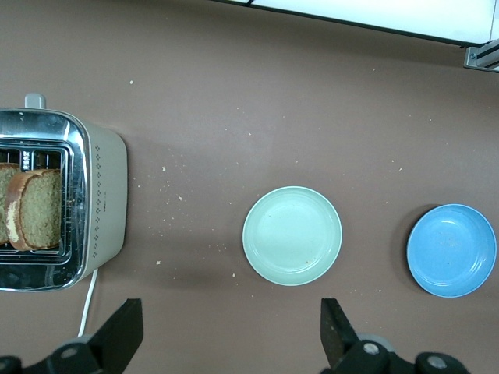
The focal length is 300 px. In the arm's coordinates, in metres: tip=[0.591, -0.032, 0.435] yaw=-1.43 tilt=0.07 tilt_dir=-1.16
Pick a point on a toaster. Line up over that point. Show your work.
Toaster: pixel (40, 138)
Where the gripper would land: (232, 206)
Offset right in the picture ≈ -0.250 m
Offset up in the picture ≈ 0.119 m
Picture right, in the arm's axes = (cos(yaw), sin(yaw)) = (cos(-1.43), sin(-1.43)) = (0.140, -0.990)
Picture up, in the arm's axes = (-sin(yaw), cos(yaw)) = (0.990, 0.140)
Move = offset right × picture right + offset up × picture up = -0.250 × (0.140, -0.990) + 0.119 × (0.990, 0.140) = (0.083, 0.264) m
Target = tip + move = (0.591, -0.032) + (0.083, 0.264) = (0.674, 0.232) m
Length of the move = √(0.083² + 0.264²) = 0.277 m
Lined up to begin with (within 0.02 m)? 0.277 ≥ 0.02, so no
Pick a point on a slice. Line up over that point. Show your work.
Slice: pixel (33, 191)
Where the gripper would land: (232, 206)
Offset right in the picture ≈ -0.246 m
Offset up in the picture ≈ 0.050 m
Picture right, in the arm's axes = (cos(yaw), sin(yaw)) = (cos(-1.43), sin(-1.43)) = (0.140, -0.990)
Picture up, in the arm's axes = (-sin(yaw), cos(yaw)) = (0.990, 0.140)
Move = offset right × picture right + offset up × picture up = -0.246 × (0.140, -0.990) + 0.050 × (0.990, 0.140) = (0.015, 0.251) m
Target = tip + move = (0.591, -0.032) + (0.015, 0.251) = (0.606, 0.219) m
Length of the move = √(0.015² + 0.251²) = 0.251 m
Lined up to begin with (within 0.02 m)? 0.251 ≥ 0.02, so no
